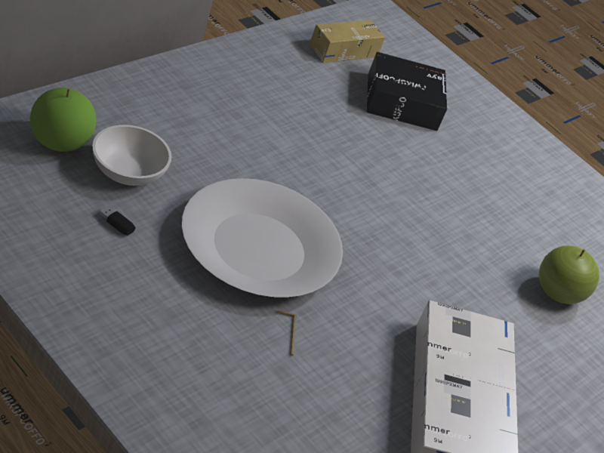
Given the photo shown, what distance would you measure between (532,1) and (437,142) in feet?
5.93

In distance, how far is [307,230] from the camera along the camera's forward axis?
4.298 ft

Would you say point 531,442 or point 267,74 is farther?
point 267,74

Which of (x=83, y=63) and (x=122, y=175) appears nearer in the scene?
(x=122, y=175)

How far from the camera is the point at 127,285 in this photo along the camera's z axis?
1.20 metres

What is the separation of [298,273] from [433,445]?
0.25 m

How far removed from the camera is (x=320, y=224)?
1.31m

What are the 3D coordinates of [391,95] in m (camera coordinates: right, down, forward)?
(0.110, -0.162, 1.490)

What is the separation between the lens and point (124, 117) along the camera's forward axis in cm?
137.8

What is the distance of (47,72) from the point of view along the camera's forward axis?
1870 mm

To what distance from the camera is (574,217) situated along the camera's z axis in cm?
147.2

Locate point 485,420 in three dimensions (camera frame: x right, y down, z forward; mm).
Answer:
(174, 184, 1141)

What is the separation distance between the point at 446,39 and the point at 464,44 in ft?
0.15

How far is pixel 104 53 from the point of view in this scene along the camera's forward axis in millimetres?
1932

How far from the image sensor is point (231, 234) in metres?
1.28

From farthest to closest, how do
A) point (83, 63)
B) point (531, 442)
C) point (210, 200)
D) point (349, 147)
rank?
1. point (83, 63)
2. point (349, 147)
3. point (210, 200)
4. point (531, 442)

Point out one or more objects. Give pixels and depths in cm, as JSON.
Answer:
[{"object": "bowl", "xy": [131, 154], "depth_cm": 132.9}, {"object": "plate", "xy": [262, 237], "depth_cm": 129.1}]

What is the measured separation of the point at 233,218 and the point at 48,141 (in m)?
0.21
